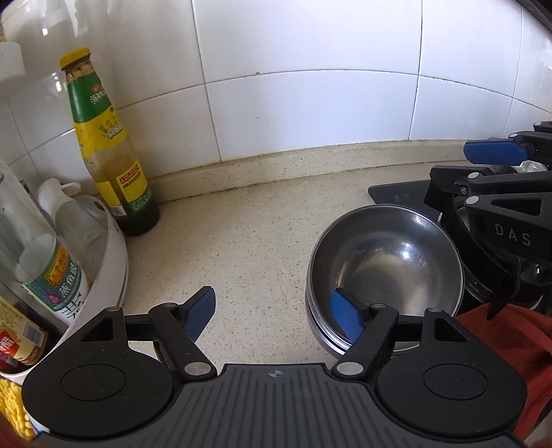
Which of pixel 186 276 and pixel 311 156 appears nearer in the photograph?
pixel 186 276

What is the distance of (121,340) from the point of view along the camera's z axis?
0.220 ft

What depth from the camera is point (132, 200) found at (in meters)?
0.298

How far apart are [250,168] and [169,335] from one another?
326mm

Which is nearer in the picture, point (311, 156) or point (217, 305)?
point (217, 305)

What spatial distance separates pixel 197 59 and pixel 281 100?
0.128m

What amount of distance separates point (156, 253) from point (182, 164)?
0.463 feet

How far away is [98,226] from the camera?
0.261m

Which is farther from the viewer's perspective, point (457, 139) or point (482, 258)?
point (457, 139)

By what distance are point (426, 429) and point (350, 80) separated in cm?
38.7

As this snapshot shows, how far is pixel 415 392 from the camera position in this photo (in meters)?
0.047

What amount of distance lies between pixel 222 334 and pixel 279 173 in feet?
0.829

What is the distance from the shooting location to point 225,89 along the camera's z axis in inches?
11.77

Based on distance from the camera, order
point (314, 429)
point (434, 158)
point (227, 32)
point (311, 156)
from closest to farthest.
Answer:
1. point (314, 429)
2. point (227, 32)
3. point (311, 156)
4. point (434, 158)

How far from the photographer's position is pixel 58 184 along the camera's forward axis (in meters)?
0.302

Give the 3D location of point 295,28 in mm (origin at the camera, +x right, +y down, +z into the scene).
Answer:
(25, -259, 253)

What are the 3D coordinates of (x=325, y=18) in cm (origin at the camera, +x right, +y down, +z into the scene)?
(6.4, -27.7, 24.4)

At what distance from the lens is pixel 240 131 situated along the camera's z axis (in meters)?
0.346

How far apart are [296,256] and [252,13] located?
30.6cm

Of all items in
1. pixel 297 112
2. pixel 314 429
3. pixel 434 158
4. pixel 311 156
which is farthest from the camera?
pixel 434 158

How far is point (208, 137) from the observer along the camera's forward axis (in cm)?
34.3

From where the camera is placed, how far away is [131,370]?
0.054m

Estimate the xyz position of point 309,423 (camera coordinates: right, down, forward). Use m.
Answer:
(0.007, 0.039, 0.042)
